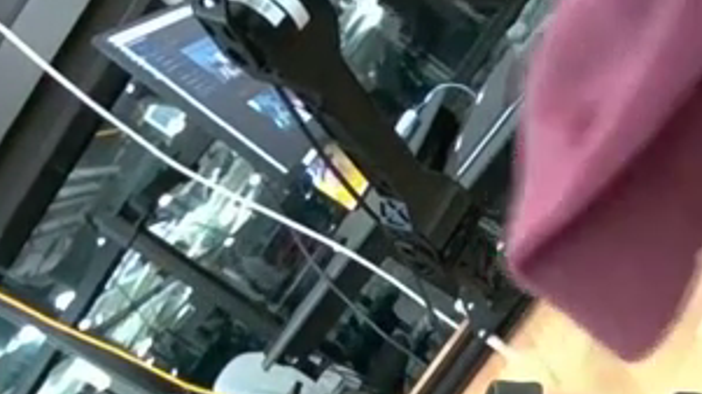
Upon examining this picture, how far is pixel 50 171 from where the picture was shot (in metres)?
3.79

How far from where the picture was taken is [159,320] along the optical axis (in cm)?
360.3

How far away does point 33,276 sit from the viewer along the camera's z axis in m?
3.81

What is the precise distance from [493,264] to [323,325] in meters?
0.73

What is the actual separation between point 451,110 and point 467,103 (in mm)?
46

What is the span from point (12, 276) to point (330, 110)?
3.59 metres

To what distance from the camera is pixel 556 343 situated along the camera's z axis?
633 mm

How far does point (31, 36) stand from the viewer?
376.4 cm

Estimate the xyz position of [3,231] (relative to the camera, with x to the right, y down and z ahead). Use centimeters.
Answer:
(-159.7, 17.8, 375.5)

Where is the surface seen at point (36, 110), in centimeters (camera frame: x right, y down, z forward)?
(-142.9, -37.9, 377.2)

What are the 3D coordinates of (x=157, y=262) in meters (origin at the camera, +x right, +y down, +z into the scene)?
(-0.380, 0.135, 1.566)

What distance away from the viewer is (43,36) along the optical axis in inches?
148.24

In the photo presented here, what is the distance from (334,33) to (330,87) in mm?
40

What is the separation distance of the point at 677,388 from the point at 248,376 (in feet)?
9.58

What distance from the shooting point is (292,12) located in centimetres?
58.2

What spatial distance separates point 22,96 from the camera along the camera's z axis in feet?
12.33

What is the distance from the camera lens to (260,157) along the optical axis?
4.450ft
